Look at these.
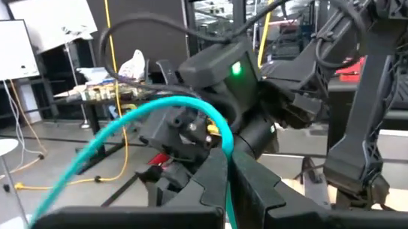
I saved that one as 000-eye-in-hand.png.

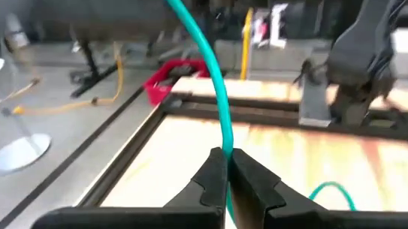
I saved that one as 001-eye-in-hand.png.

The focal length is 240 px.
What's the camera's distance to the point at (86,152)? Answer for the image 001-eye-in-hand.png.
about 1.74 metres

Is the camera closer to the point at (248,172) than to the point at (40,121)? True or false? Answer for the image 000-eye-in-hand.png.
true

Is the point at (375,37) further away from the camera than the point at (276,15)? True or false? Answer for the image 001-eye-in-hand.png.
false

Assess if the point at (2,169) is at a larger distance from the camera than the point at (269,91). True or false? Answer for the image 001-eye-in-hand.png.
true

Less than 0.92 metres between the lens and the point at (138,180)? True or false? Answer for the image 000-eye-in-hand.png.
false

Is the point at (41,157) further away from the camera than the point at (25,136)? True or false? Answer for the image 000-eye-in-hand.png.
false

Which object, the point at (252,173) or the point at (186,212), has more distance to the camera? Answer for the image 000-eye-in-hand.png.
the point at (252,173)

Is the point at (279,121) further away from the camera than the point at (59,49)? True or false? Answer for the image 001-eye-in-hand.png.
false

